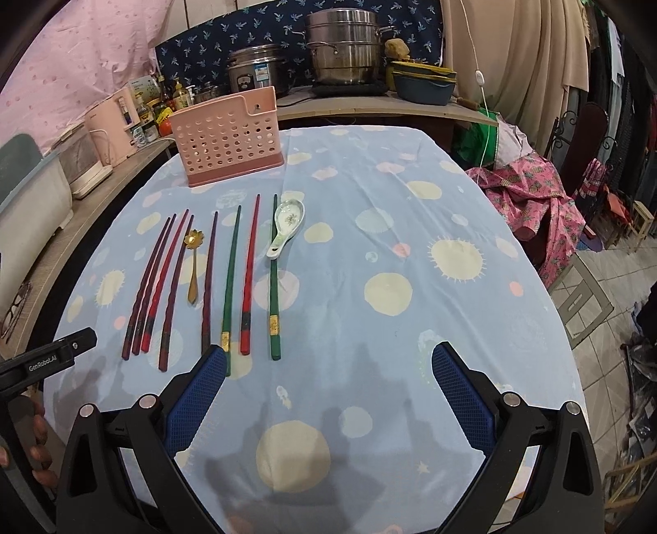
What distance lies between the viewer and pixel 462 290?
0.225m

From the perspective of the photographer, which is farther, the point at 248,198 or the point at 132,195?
the point at 132,195

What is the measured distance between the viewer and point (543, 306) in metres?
0.202

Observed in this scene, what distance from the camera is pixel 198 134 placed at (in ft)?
1.091

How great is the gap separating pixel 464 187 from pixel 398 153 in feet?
0.489

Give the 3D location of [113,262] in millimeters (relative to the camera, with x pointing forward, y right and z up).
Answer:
(286, -335, 20)

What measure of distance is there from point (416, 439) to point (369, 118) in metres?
0.804

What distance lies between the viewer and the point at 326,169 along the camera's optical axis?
0.389m

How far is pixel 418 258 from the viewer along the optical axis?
25.4 cm

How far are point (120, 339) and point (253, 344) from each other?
16.9 centimetres

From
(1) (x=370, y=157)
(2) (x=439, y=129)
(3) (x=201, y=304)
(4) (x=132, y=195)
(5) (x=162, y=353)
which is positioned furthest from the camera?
(2) (x=439, y=129)

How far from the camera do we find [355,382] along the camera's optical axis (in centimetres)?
17.8

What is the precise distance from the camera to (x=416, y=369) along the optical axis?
0.592 feet

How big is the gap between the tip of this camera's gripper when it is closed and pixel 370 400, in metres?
0.071

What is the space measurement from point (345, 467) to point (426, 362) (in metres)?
0.101

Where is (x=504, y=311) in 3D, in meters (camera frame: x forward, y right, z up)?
(0.205, 0.170, -0.034)

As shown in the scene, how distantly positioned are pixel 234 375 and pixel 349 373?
0.304ft

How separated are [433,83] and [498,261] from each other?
70.4 cm

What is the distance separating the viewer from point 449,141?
77.1cm

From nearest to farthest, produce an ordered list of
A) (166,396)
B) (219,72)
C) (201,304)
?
(166,396)
(201,304)
(219,72)

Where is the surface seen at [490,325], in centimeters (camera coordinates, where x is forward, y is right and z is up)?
(19.8, 14.7, -4.5)

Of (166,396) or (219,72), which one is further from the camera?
(219,72)

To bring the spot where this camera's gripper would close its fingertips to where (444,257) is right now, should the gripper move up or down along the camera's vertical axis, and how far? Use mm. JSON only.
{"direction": "up", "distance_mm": 56}

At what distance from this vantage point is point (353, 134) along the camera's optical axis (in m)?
0.510

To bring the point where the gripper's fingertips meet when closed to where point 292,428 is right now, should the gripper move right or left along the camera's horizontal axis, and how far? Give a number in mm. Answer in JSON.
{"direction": "left", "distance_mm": 28}

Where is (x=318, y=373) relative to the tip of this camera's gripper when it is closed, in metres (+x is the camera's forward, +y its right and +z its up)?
(0.055, -0.010, -0.038)
